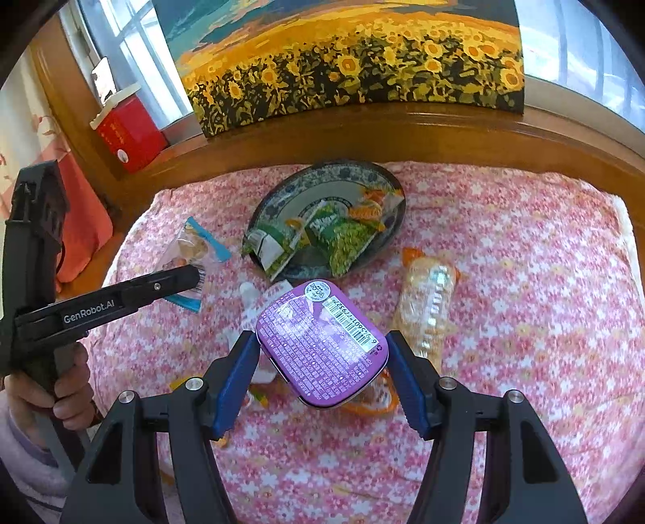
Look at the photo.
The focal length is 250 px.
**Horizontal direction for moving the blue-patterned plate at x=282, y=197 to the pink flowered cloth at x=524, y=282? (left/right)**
right

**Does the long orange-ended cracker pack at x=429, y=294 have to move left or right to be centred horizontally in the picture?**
left

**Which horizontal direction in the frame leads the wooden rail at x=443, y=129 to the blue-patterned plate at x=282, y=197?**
left

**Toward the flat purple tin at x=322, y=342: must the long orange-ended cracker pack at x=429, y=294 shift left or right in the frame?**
left

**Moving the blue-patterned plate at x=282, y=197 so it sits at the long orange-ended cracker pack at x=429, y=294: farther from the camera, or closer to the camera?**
closer

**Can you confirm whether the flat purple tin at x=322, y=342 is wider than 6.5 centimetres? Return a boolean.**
false

